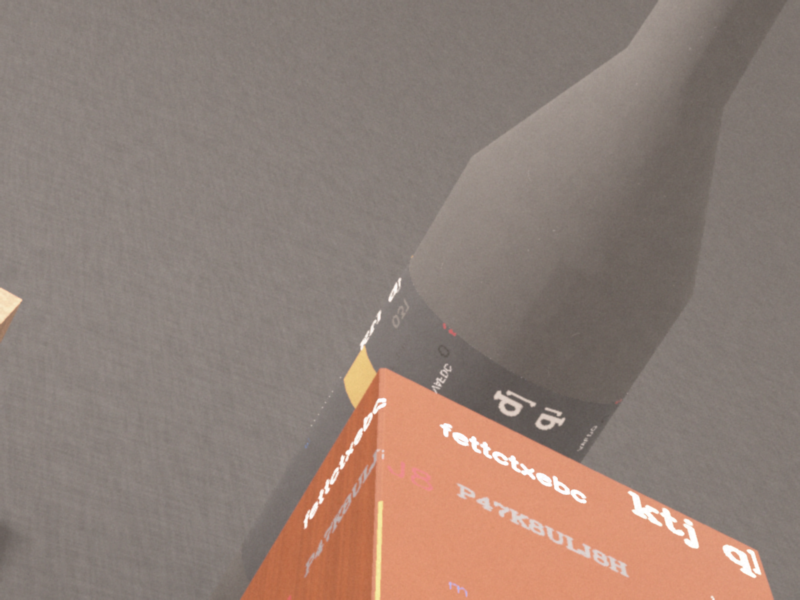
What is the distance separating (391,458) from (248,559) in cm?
29.6

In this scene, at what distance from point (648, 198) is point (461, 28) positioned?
1.03 m

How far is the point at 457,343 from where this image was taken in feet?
1.63

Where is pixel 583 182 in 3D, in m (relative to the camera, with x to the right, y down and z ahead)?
(0.050, -0.032, 0.483)

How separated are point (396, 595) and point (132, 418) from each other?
45.6cm

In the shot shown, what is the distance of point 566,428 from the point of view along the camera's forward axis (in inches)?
19.95

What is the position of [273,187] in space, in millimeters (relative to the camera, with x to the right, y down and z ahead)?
(-69, -61, 958)

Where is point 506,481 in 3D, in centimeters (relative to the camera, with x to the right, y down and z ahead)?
(1.7, 2.9, 27.8)

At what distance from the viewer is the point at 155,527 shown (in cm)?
62.2

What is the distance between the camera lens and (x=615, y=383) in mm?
506

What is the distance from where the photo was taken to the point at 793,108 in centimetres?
196.9

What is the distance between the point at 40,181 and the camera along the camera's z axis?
0.81 metres

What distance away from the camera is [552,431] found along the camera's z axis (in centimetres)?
50.5

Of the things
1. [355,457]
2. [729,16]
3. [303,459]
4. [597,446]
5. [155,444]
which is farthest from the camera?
[597,446]

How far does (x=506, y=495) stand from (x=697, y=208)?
0.782 feet

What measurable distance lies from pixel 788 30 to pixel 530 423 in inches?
81.64

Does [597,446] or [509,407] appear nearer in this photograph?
[509,407]

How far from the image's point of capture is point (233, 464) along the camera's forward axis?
686 millimetres

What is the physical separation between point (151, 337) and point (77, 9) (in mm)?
364

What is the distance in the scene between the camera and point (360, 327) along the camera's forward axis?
2.817ft

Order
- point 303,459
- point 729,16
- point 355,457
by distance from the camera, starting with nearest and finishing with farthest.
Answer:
point 355,457 → point 729,16 → point 303,459

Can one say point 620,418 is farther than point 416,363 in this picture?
Yes
